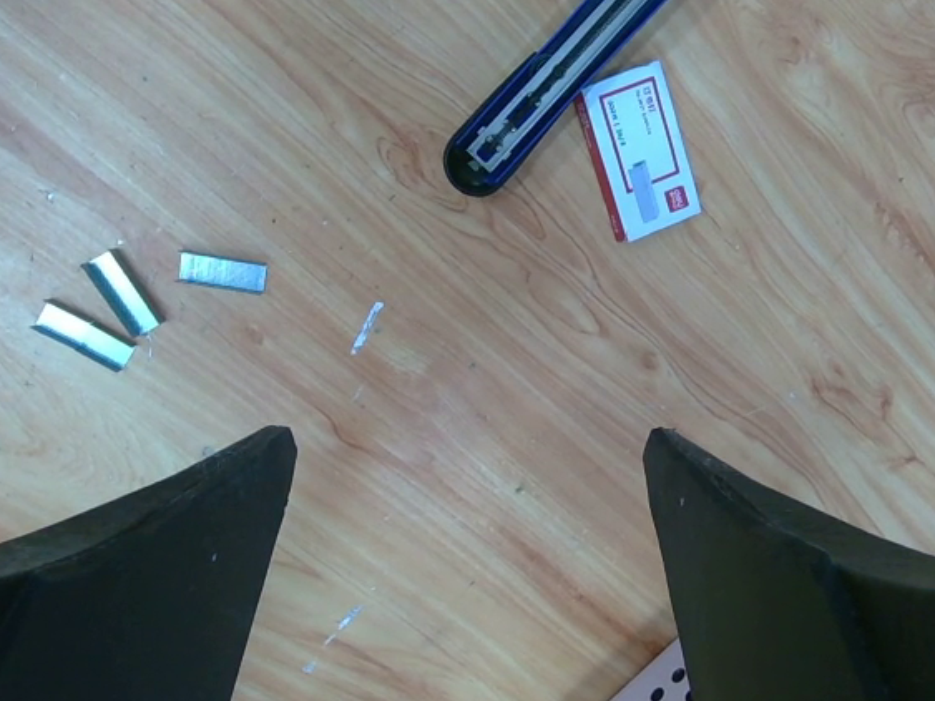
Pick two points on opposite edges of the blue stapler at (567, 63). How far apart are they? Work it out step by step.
Physical span ≈ 2.2 cm
Edge pixels: (546, 44), (588, 82)
Apparent span = √((588 − 546)² + (82 − 44)²) = 57 px
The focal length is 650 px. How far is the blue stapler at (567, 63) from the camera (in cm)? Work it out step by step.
Depth = focal length × physical span ÷ apparent span = 650 × 2.2 ÷ 57 = 25.1 cm
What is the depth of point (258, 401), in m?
0.284
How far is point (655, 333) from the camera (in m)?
0.313
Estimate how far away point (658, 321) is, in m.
0.312
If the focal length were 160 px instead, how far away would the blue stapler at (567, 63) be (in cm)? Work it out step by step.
Depth = focal length × physical span ÷ apparent span = 160 × 2.2 ÷ 57 = 6.2 cm
